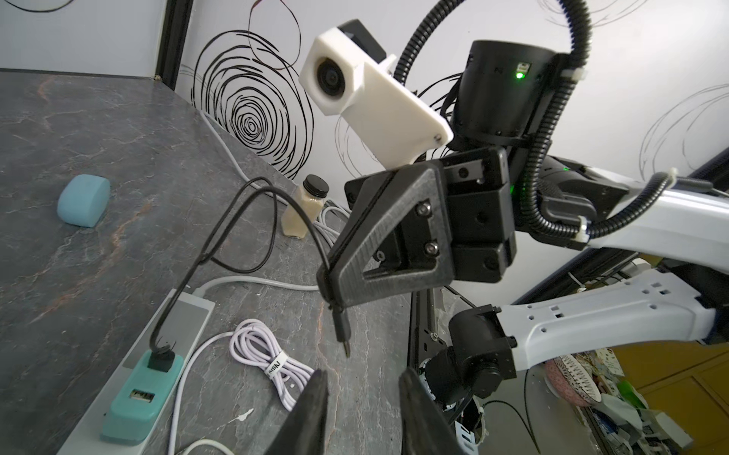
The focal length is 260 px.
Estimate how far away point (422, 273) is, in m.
0.136
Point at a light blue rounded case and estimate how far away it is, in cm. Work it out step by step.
Pixel: (84, 201)
Endpoints: (76, 225), (90, 175)
Size in the image = √((90 − 76)² + (225 − 175)²) = 52 px
Real size ≈ 5.3 cm
Distance = focal length × real size / size in the image = 260 × 5.3 / 52 = 26.5 cm
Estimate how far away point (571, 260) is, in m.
0.595
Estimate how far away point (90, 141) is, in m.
0.355
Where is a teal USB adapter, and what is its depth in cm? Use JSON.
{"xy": [139, 394], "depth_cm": 16.4}
